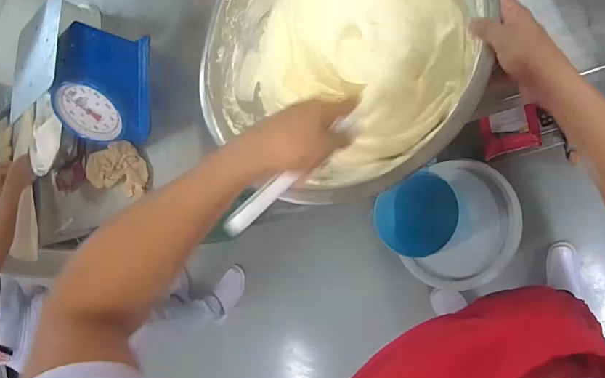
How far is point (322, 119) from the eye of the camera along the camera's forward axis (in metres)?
0.41

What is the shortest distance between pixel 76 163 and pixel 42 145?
0.338 ft

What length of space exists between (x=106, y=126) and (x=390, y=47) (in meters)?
0.65

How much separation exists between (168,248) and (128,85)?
64.8 centimetres

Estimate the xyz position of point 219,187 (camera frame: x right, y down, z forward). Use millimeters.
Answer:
(-69, 0, 366)

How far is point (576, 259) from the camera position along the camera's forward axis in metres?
1.15

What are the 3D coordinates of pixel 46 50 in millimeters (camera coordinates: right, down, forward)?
(-487, -244, 708)

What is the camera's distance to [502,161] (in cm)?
118.2

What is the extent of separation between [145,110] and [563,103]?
2.614 feet

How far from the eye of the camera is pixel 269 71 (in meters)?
0.65

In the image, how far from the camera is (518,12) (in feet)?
1.19

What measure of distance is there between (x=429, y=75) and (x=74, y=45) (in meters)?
0.72

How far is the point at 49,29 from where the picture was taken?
717 mm

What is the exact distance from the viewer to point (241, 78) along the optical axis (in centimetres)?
64.7

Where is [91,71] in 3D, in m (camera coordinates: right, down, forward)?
(-0.435, -0.228, 0.817)

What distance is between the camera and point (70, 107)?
85.1 cm

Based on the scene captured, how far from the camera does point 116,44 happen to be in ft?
2.83
